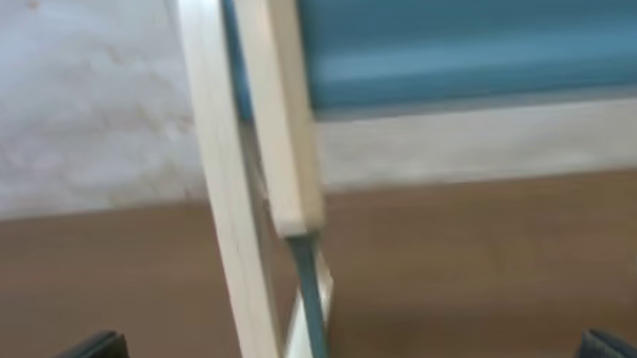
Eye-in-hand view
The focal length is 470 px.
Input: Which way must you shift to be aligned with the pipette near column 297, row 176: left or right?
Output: left
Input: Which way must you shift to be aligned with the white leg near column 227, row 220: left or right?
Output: left
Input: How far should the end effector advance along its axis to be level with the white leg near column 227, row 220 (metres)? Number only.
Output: 0.131
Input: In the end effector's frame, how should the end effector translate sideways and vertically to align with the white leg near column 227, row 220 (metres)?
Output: left: 0.066, down: 0.053
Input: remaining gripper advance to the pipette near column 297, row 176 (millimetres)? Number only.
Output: 107
